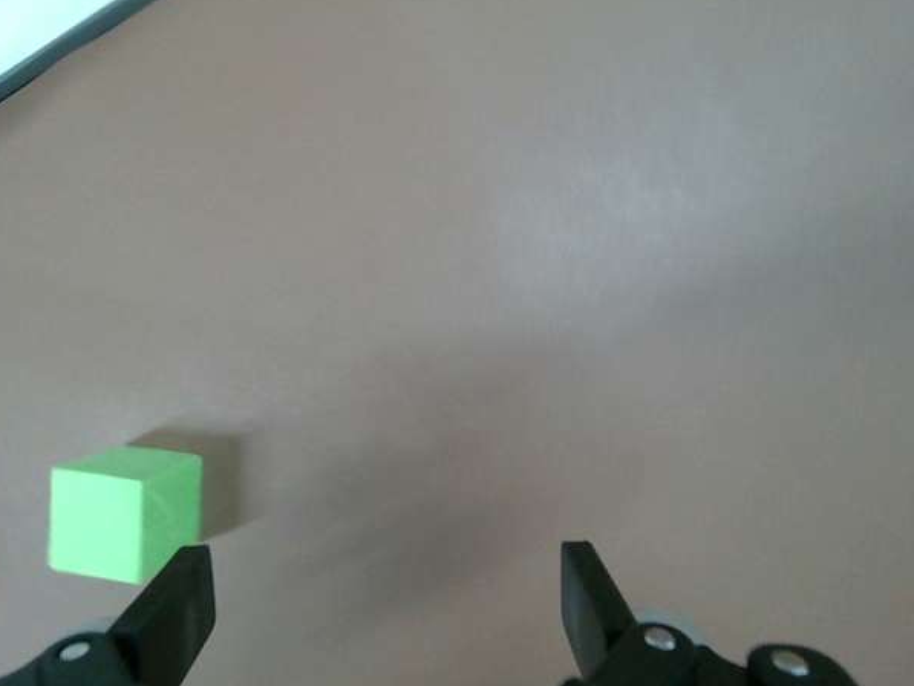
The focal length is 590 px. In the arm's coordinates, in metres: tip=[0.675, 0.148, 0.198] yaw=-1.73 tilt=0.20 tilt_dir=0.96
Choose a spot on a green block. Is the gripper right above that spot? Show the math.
Green block: at (126, 510)
Where the gripper would land: (465, 420)
Offset right in the image ≈ -0.189 m
Offset up in the image ≈ -0.044 m
Image right, in the arm's axes = (cos(yaw), sin(yaw)) = (cos(-1.73), sin(-1.73)) = (-0.159, -0.987)
Image up, in the arm's axes = (-sin(yaw), cos(yaw)) = (0.987, -0.159)
Move = offset right · image right + offset up · image up = -0.189 · (-0.159, -0.987) + (-0.044) · (0.987, -0.159) = (-0.013, 0.194) m
Goal = tip + move = (0.675, 0.148) + (-0.013, 0.194) = (0.662, 0.342) m
Length of the move = √((-0.013)² + 0.194²) = 0.194 m
Lined up (within 0.02 m)? 0.194 ≥ 0.02, so no
